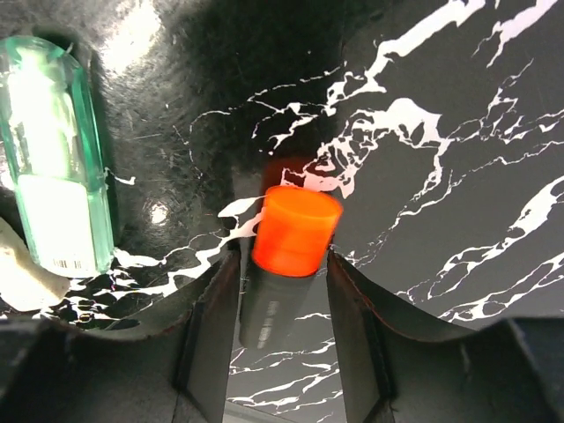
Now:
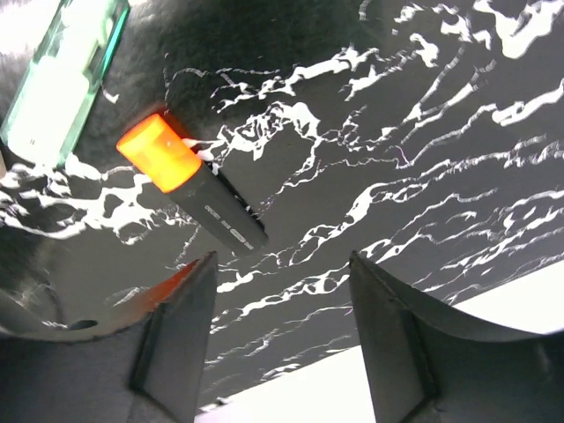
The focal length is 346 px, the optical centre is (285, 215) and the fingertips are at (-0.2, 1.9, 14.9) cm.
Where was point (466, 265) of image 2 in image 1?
out of view
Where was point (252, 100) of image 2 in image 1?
[317, 121]
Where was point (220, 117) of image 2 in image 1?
[276, 160]
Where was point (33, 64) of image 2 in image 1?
[18, 189]
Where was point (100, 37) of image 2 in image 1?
[63, 124]
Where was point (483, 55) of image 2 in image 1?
out of view
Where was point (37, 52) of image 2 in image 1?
[12, 174]
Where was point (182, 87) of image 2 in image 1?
[208, 139]
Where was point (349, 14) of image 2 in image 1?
out of view
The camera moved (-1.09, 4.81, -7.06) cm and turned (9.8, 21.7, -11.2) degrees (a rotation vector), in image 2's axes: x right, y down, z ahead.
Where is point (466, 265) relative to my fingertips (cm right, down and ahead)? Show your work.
In image 1: out of view, so can't triangulate
Depth by eye ≈ 32.1 cm
Right of the camera ≈ 17.0 cm
Down from the camera ≈ 4.7 cm
Offset = (right, down, depth) - fingertips = (17.0, 4.7, 32.1) - (-0.2, 1.9, 14.9) = (17.2, 2.8, 17.2) cm
Between the fingers? no
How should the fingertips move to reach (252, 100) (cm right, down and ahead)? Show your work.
In image 1: (317, 121)
Lens distortion: small
With the camera's turn undone = (317, 121) rotated by (-9.8, -21.7, 11.2) degrees = (197, 176)
Shift in y = 176 - 100 = 76 px
Pixels from centre = 176 - 215 = -39 px
Depth = (focal length × move down - pixels from centre × move ahead) / shift = (346 × 4.81 - (-39) × (-7.06)) / 76 = (1664.26 - 275.34) / 76 = 1388.92 / 76 = 18.3 cm
Right of the camera = (x - centre x) × depth / focal length = (252 - 285) × 18.3 / 346 = -1.7 cm
Down from the camera = (y - centre y) × depth / focal length = (100 - 215) × 18.3 / 346 = -6.1 cm
Offset = (right, down, depth) - fingertips = (-1.7, -6.1, 18.3) - (-0.2, 1.9, 14.9) = (-1.5, -8.0, 3.4) cm
Between the fingers? no
